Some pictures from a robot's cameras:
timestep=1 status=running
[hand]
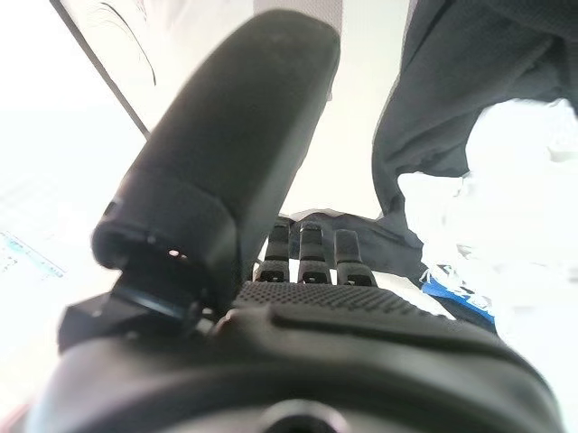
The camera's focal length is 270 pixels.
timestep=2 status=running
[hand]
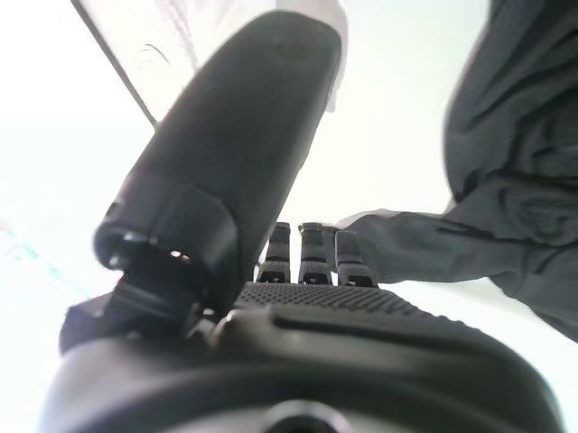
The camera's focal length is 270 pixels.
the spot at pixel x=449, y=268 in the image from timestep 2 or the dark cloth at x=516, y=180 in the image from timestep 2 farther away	The spot at pixel x=449, y=268 in the image from timestep 2.
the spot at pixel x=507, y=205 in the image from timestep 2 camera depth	29 cm.
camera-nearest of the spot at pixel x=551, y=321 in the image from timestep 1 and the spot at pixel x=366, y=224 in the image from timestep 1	The spot at pixel x=551, y=321 in the image from timestep 1.
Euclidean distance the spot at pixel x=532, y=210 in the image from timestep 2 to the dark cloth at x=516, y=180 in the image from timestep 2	3 cm.
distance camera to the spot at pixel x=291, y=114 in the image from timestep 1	6 cm.
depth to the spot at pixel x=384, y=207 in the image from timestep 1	42 cm.
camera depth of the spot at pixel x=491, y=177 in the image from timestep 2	30 cm.
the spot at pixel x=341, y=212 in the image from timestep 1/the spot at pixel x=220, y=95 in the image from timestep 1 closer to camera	The spot at pixel x=220, y=95 in the image from timestep 1.
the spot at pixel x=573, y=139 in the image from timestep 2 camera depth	22 cm.
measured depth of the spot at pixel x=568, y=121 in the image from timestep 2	22 cm.
